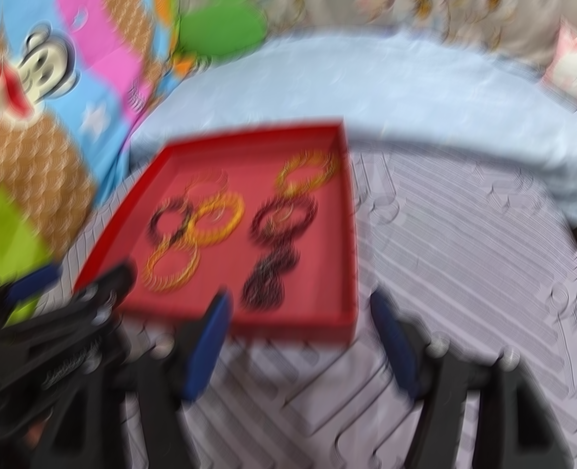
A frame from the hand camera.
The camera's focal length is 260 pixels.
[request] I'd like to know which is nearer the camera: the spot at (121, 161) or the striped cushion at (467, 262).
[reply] The striped cushion at (467, 262).
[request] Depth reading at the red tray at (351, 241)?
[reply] 175mm.
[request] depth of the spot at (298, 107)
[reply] 361mm.
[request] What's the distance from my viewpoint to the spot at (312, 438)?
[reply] 129mm.
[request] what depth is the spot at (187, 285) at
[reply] 223mm.
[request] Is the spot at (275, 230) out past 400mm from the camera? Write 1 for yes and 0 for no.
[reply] 0
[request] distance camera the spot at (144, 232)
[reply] 280mm.
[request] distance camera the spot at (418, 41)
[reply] 659mm.
